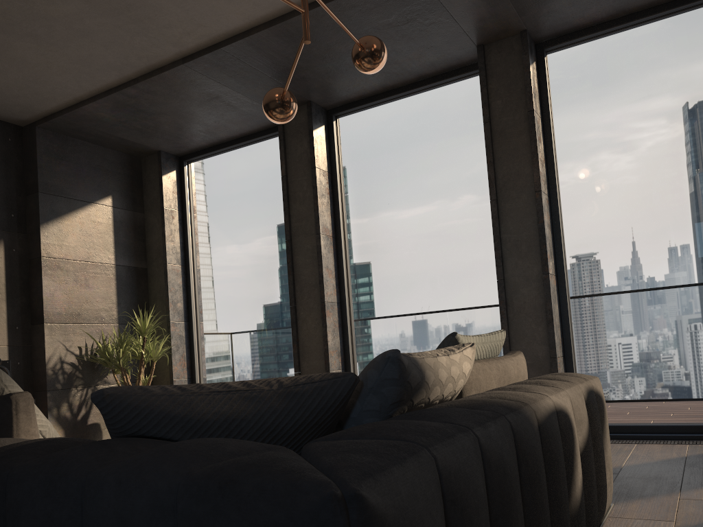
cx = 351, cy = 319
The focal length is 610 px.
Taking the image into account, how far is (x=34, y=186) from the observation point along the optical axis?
217 inches

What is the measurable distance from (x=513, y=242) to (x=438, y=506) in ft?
12.6

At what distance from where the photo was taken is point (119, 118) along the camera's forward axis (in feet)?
18.0

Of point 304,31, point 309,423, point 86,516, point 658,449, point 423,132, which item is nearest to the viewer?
point 86,516

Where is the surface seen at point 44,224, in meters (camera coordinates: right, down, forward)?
(-2.79, -0.86, 5.51)

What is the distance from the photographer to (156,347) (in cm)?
563

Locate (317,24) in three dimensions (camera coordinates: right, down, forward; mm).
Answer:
(-234, -2029, 4172)

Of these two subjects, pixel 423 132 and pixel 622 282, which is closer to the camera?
pixel 622 282

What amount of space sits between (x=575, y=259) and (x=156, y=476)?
4.19m

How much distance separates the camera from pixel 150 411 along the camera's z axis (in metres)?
1.14

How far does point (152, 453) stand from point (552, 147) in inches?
171

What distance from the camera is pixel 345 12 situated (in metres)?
4.05

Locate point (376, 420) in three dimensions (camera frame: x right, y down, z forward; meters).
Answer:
(0.05, 0.22, 1.30)

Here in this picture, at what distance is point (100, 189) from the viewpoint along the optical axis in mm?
6064

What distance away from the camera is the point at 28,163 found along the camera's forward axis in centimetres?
557

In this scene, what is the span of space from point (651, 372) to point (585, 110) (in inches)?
78.0

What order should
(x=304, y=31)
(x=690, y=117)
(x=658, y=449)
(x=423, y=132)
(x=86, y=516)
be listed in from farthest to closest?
(x=423, y=132), (x=690, y=117), (x=658, y=449), (x=304, y=31), (x=86, y=516)

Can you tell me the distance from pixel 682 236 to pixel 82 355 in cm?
514

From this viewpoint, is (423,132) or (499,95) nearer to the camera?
(499,95)

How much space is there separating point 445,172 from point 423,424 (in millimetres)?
4275

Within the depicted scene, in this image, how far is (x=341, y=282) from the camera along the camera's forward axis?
5.51 m

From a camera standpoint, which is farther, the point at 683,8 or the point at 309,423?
the point at 683,8

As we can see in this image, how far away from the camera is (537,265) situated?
4398 mm
